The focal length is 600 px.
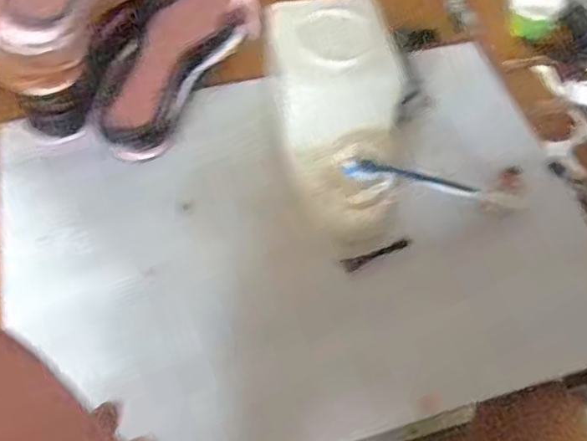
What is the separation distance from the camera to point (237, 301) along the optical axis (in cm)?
51.6

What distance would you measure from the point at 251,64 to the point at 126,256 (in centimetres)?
26.0

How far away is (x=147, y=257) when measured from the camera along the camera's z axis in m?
0.523

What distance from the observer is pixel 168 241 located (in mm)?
529

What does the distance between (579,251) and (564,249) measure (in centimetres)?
1.4

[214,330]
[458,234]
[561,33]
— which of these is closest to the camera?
[214,330]

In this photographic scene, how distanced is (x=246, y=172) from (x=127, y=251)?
125 mm

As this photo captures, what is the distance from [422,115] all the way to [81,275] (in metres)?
0.360

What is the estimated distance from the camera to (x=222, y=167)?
1.810ft

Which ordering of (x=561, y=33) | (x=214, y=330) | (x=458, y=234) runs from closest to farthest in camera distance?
(x=214, y=330) < (x=458, y=234) < (x=561, y=33)

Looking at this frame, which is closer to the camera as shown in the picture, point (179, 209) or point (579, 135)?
point (179, 209)

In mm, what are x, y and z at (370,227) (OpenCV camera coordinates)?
(66, 6, 514)

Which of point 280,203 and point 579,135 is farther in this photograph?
point 579,135

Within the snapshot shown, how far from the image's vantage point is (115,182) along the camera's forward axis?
1.782ft

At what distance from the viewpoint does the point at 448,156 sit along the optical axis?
58.5 centimetres

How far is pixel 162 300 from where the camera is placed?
510 mm

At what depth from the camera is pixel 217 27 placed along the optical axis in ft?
2.046

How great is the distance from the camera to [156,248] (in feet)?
1.727

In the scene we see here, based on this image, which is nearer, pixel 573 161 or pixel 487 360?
pixel 487 360

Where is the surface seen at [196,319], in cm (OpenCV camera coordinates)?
(-8.1, 8.3, 50.9)

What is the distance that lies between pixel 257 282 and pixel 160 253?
0.089 meters

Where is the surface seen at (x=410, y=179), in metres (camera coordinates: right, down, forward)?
(0.103, -0.036, 0.526)

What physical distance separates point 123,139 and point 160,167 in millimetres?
41
